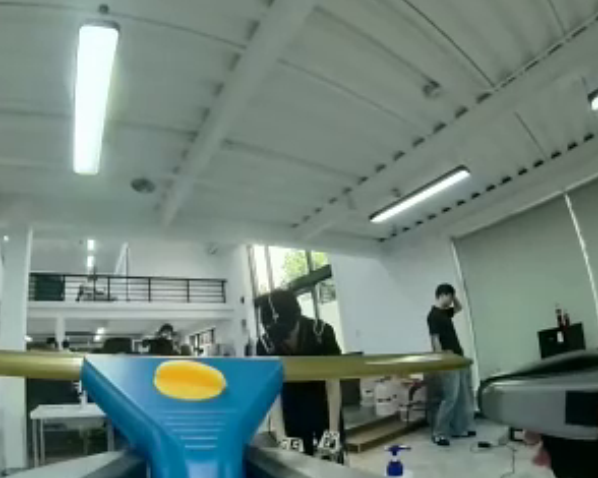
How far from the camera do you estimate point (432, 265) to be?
17.298 feet

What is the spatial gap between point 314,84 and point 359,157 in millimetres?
1196

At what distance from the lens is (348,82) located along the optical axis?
8.013ft

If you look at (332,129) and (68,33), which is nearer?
(68,33)

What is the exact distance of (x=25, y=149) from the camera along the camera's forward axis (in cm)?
197.0

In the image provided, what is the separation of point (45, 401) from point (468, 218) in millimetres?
6181

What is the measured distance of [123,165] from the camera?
262.2cm

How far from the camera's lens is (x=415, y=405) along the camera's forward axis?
424.4cm

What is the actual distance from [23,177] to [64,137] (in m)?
0.784

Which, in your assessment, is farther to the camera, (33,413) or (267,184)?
(267,184)

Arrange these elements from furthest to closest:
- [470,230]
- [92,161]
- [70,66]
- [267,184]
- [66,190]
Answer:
[470,230]
[267,184]
[66,190]
[92,161]
[70,66]

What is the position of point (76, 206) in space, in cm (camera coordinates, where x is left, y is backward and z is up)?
(240.0, -285.1, 46.5)

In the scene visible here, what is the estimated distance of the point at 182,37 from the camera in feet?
5.678

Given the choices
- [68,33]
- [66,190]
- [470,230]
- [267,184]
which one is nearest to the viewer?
[68,33]

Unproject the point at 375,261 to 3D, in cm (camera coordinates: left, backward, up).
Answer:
(-141.4, -596.2, -39.1)

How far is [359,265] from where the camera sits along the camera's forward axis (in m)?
6.160

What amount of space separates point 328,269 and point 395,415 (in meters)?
3.069

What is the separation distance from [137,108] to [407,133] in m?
2.476

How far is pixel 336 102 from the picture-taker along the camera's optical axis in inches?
103.30

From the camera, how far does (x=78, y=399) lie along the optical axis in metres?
2.309

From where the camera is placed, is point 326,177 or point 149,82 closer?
point 149,82

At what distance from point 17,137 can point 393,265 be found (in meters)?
5.653

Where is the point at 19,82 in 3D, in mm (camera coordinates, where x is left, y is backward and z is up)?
(1744, -1470, 1195)
